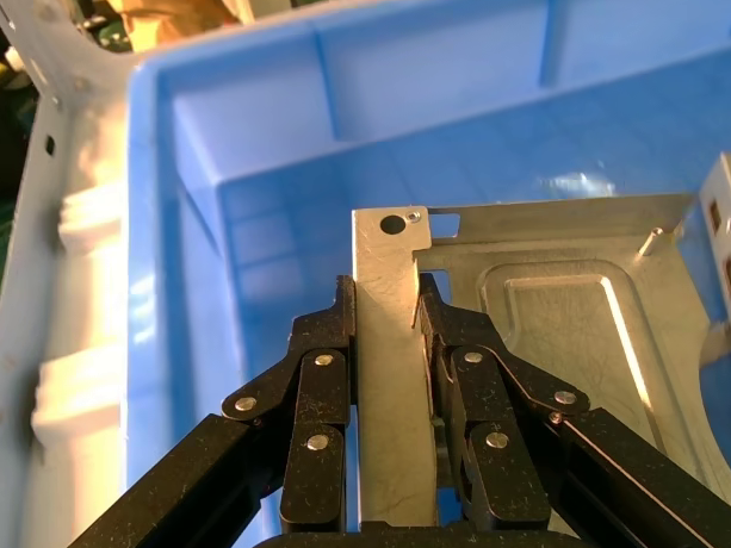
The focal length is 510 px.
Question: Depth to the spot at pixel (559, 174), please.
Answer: About 28.6 cm.

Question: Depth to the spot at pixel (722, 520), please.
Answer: About 8.0 cm.

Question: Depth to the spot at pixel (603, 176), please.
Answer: About 28.2 cm.

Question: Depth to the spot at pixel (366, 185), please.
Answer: About 29.5 cm.

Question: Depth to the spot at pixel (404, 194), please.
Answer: About 28.8 cm.

